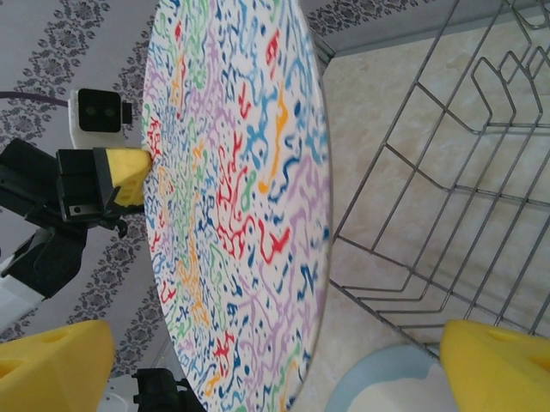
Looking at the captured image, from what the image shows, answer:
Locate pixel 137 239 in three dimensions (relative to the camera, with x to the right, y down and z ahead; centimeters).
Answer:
(-31.6, 7.0, 77.7)

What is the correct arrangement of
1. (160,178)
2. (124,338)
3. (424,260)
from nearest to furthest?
(160,178), (424,260), (124,338)

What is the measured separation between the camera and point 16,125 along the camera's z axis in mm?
626

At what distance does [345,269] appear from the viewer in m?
0.50

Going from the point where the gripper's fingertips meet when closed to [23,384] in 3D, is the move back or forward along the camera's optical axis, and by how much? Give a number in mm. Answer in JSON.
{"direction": "back", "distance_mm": 31}

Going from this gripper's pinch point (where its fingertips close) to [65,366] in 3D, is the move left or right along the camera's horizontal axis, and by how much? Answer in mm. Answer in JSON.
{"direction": "left", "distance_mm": 47}

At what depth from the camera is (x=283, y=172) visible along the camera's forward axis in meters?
0.11

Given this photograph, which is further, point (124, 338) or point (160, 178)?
point (124, 338)

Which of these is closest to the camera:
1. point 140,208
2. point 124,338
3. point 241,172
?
point 241,172

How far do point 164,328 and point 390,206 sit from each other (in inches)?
26.24

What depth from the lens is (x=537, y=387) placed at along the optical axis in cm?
6.2

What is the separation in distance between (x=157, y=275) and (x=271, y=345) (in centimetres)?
19.2

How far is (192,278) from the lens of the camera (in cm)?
22.0

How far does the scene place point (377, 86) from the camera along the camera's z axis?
0.62 meters

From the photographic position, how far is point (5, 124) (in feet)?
2.03

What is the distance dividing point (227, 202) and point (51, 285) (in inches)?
13.38

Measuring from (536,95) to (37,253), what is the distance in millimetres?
580

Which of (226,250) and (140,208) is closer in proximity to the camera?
(226,250)

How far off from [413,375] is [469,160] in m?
0.26

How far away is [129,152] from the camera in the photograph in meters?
0.28

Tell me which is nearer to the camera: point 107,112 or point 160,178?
point 160,178

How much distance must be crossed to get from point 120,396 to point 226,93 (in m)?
0.52

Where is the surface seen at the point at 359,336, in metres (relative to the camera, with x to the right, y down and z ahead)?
(0.108, 0.163, 0.431)

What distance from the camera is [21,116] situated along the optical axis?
62.5cm

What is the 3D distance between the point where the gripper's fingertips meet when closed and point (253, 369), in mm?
62

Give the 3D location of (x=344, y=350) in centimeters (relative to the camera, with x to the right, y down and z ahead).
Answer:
(9.0, 18.5, 44.0)

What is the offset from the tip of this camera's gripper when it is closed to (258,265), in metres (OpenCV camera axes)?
(-0.007, -0.013, 0.042)
